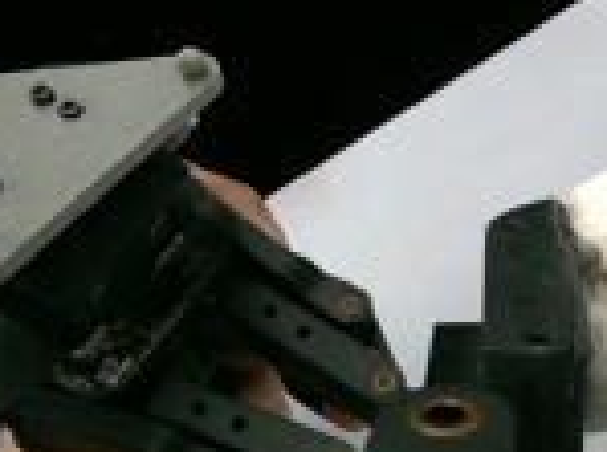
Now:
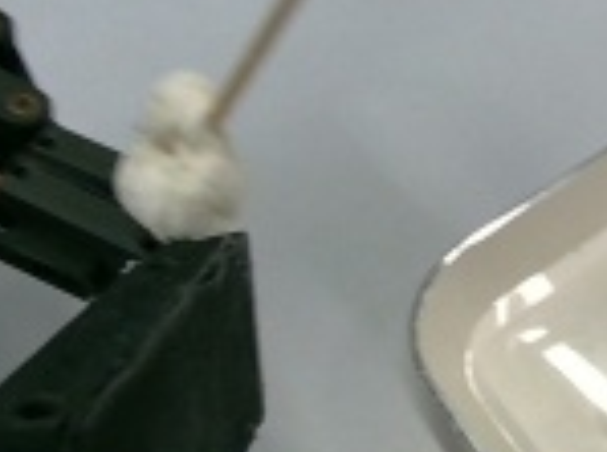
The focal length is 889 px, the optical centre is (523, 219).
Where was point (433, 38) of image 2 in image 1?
out of view
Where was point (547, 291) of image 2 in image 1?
out of view
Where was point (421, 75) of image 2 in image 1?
out of view
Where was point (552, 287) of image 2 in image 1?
out of view
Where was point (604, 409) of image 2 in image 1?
out of view
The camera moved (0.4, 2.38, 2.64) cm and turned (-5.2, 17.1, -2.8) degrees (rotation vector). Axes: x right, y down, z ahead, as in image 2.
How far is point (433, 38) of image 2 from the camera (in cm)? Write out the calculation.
Match in image 1: out of view, so can't triangulate
Estimated depth ≈ 31.9 cm
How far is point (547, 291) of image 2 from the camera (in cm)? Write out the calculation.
Match in image 1: out of view, so can't triangulate
Estimated depth ≈ 22.5 cm
